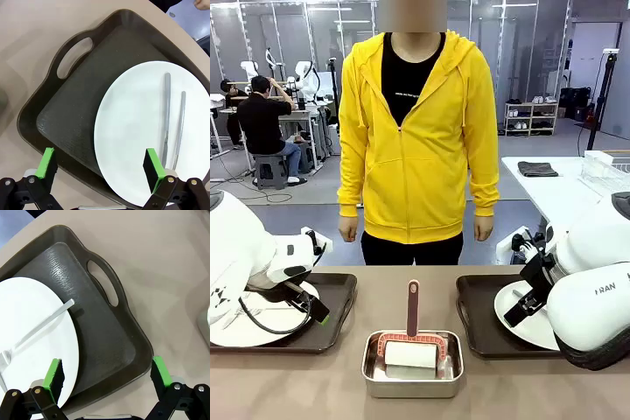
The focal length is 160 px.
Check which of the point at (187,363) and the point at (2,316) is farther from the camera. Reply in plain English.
The point at (2,316).
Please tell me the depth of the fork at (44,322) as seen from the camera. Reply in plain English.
The depth is 23.6 cm.
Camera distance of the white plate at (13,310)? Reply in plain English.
Somewhere near 25.1 cm.
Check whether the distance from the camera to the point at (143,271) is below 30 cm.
yep
